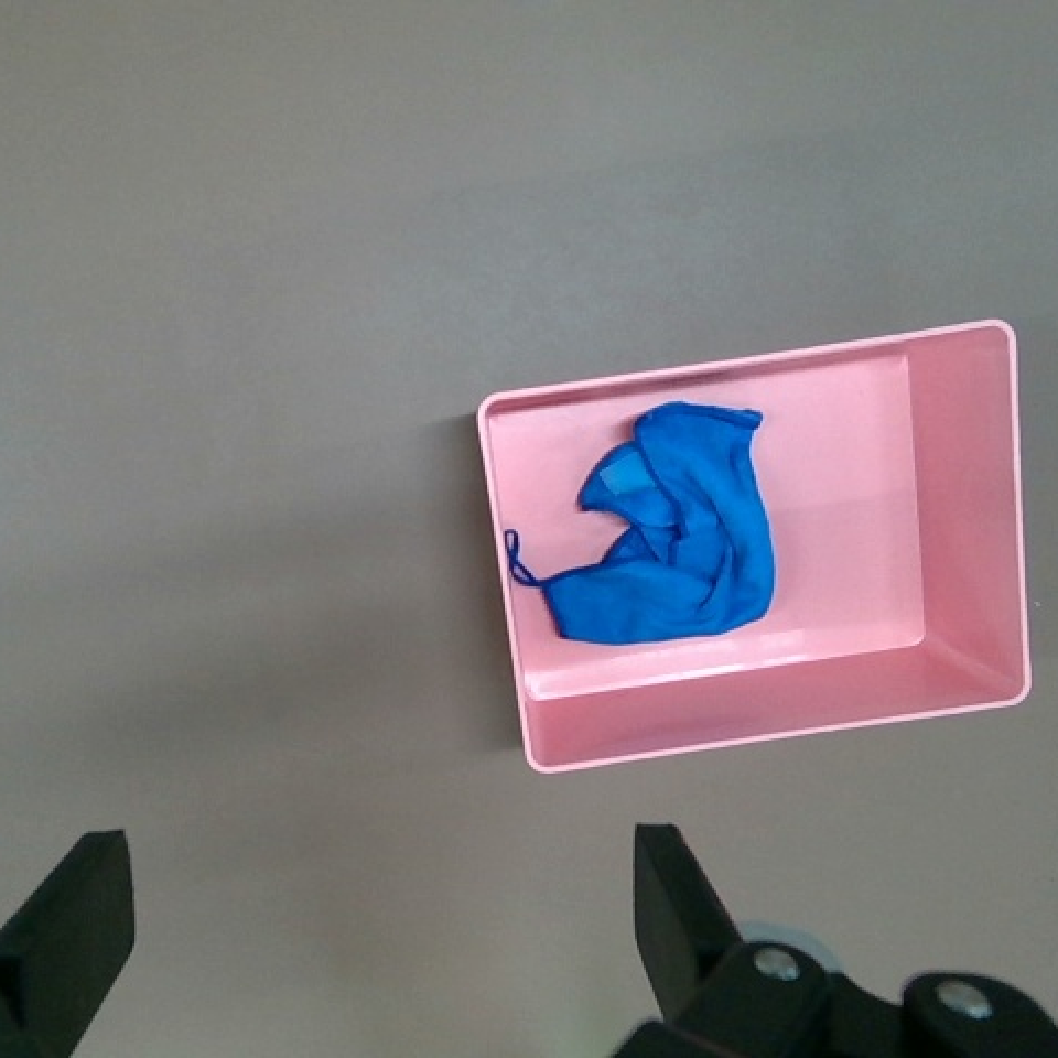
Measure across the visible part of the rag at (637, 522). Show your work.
True size: about 15.0 cm
Edge pixels: (630, 439), (648, 643)
Size in the image = sqrt((648 - 630)^2 + (643 - 439)^2) = 205 px
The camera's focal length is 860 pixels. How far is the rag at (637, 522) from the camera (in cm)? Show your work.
Distance = focal length * true size / size in the image = 860 * 15.0 / 205 = 62.9 cm
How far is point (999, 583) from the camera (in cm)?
55.2
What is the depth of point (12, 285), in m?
0.59
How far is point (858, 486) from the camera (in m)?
0.61
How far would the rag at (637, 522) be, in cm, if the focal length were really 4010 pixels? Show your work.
Distance = focal length * true size / size in the image = 4010 * 15.0 / 205 = 293.4 cm
